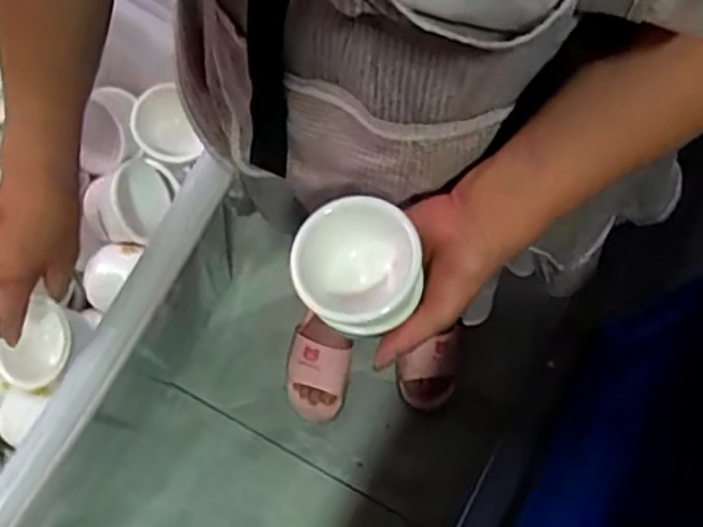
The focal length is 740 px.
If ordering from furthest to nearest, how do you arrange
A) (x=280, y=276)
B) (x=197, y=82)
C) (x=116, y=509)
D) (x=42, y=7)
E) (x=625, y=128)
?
(x=280, y=276)
(x=116, y=509)
(x=197, y=82)
(x=42, y=7)
(x=625, y=128)

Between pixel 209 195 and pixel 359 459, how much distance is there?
68.5cm

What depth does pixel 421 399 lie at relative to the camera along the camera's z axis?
119.4cm

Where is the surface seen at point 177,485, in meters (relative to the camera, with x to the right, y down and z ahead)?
(-0.273, 0.349, 1.170)

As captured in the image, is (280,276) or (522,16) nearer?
(522,16)

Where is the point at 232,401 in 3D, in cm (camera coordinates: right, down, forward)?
(-19.4, 22.6, 121.8)

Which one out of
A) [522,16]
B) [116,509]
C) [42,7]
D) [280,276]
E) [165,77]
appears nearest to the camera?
[522,16]

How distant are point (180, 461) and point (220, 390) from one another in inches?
5.01

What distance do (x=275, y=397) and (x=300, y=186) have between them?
2.343 ft

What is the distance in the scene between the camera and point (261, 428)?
1216mm

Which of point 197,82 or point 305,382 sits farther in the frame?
point 305,382

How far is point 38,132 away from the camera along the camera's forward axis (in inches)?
20.32

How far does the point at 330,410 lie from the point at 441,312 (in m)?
0.760

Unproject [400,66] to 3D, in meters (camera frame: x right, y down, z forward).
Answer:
(0.029, -0.117, 0.439)

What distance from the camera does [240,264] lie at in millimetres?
1275

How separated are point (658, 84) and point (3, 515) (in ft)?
1.784

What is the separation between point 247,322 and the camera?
1.275 metres

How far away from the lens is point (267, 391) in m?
1.240

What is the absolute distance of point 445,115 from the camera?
0.462m

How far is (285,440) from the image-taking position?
1212 mm

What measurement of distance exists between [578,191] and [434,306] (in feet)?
0.374

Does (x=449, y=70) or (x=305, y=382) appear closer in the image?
(x=449, y=70)

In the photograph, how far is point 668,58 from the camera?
395mm
